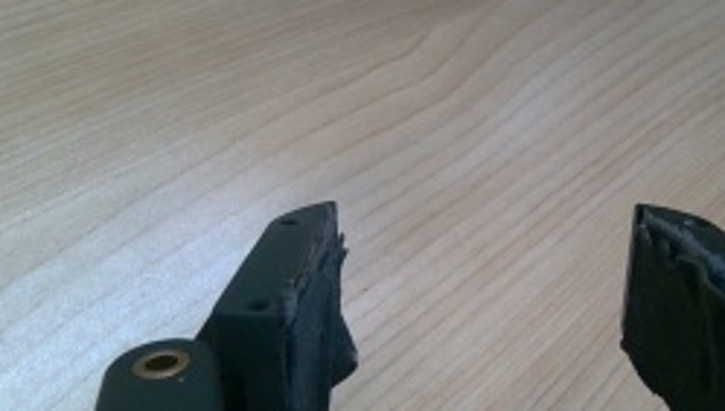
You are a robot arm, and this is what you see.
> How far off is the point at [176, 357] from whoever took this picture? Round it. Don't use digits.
seven centimetres
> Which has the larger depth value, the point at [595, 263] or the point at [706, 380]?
the point at [595, 263]
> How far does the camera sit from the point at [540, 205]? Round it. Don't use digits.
nineteen centimetres
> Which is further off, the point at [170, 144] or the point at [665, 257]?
the point at [170, 144]
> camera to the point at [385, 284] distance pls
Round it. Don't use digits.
seventeen centimetres
